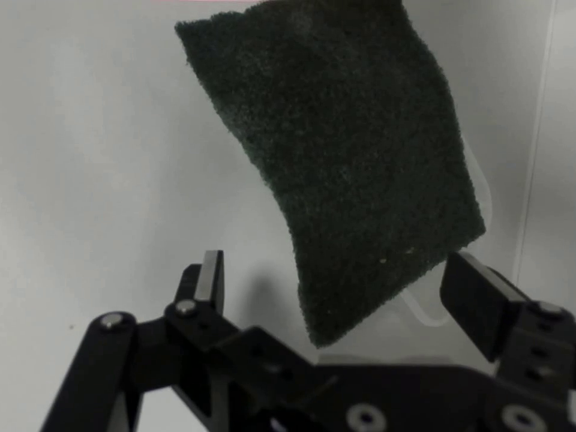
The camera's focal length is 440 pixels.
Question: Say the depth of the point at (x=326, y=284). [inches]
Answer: 7 in.

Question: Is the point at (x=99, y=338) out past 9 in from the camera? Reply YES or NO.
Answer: NO.

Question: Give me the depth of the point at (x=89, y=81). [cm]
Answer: 19 cm.

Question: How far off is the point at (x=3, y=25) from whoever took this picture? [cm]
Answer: 17 cm.

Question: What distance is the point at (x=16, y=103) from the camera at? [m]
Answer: 0.17 m.

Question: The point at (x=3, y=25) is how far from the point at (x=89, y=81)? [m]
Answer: 0.04 m.

